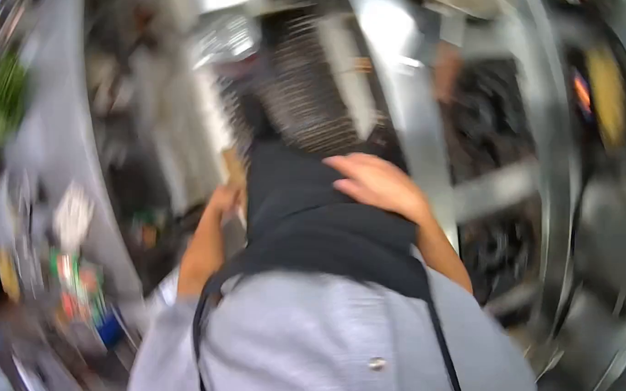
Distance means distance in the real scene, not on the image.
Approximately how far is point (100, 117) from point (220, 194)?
52.0cm

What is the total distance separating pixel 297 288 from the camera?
0.25 meters

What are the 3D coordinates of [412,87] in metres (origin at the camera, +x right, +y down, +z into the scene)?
(0.221, -0.235, 0.562)

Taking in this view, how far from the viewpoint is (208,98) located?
127.7 cm

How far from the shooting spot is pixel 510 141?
590 millimetres

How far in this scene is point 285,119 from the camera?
1309 millimetres

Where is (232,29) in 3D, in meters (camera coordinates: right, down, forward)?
(-0.305, -0.626, 0.898)

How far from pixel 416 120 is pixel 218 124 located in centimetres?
99.4

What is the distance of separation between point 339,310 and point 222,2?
5.825 ft

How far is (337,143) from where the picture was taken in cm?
130.4

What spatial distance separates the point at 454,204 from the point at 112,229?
83.3 centimetres

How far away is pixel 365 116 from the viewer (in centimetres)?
116.6

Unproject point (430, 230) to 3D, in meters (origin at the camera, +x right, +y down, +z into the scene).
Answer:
(0.169, 0.051, 0.378)

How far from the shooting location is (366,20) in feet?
1.76

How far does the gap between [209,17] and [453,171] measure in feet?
3.53

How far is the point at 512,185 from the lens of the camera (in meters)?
0.62

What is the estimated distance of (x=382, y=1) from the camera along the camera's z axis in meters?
0.52

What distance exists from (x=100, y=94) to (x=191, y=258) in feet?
2.33
